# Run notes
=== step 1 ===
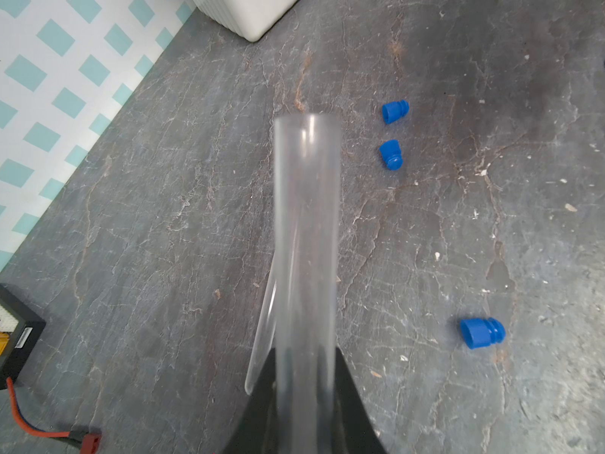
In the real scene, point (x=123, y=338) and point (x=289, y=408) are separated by 261 mm, point to point.
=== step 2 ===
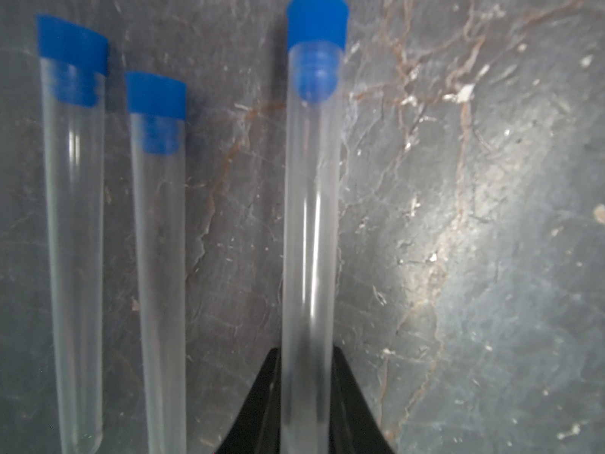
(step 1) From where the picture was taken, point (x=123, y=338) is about 253 mm away.
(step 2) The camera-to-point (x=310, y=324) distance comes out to 89 mm.
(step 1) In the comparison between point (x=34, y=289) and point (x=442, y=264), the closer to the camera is point (x=442, y=264).
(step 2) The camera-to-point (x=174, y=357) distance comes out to 104 mm.
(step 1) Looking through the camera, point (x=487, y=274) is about 172 mm away.
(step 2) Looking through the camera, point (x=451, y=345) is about 90 mm away.
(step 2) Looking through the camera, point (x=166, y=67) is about 81 mm away.
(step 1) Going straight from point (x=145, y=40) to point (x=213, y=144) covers 290 mm.
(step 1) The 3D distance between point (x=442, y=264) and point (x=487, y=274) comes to 27 mm.
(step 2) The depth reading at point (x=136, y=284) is 100 mm.
